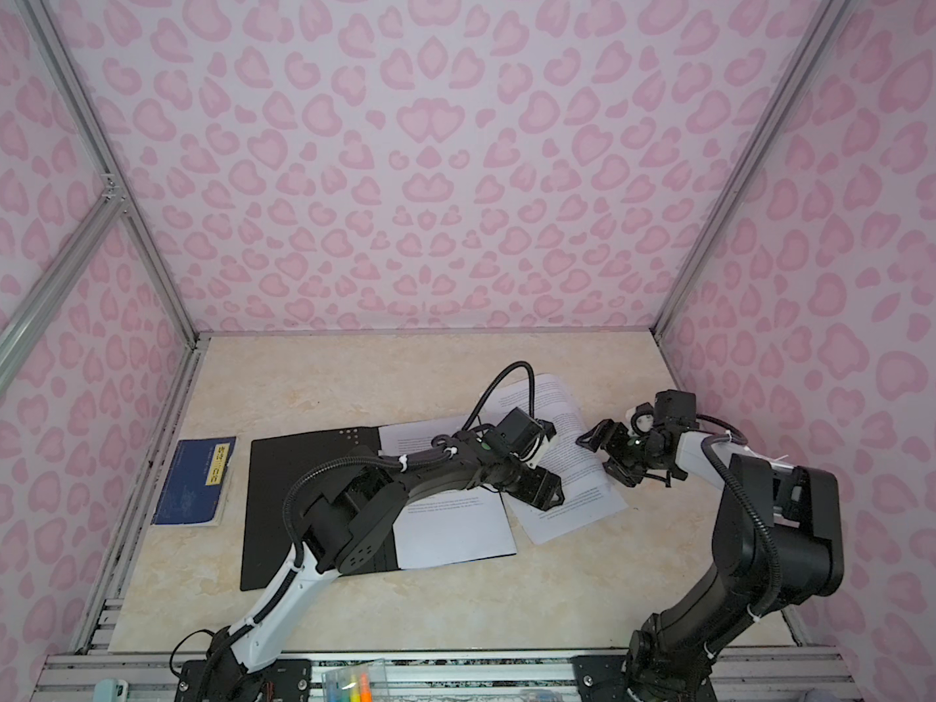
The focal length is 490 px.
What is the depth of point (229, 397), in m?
1.12
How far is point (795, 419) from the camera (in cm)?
85.9
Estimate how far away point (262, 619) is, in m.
0.62
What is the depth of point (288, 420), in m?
1.07
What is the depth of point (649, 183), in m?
0.97
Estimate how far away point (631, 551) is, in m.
0.88
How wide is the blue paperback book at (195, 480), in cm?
12.1
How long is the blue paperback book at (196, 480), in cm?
17.6
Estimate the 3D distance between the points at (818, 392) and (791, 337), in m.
0.11
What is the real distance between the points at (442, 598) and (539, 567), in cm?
18.2
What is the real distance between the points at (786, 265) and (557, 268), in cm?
41.7
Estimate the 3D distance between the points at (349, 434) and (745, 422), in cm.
80.1
